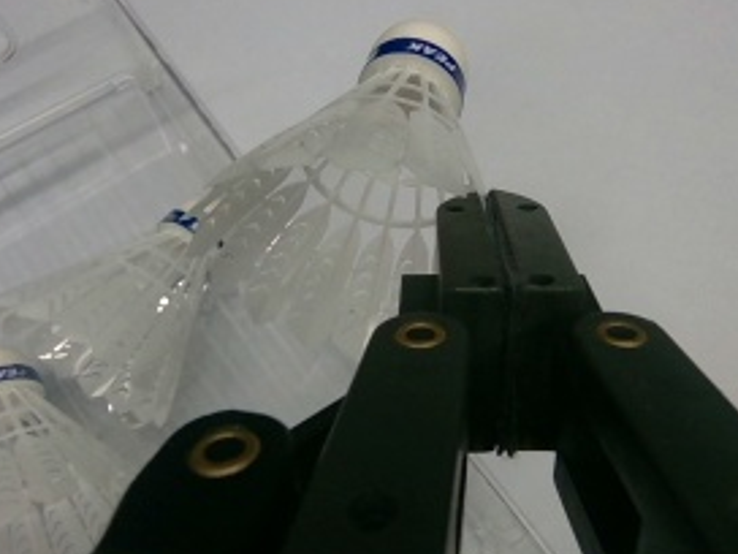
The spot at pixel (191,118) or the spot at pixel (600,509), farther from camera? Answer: The spot at pixel (191,118).
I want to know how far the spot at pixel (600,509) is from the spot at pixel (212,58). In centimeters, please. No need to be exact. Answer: That's roughly 26 centimeters.
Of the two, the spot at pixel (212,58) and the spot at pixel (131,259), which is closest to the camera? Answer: It's the spot at pixel (131,259).
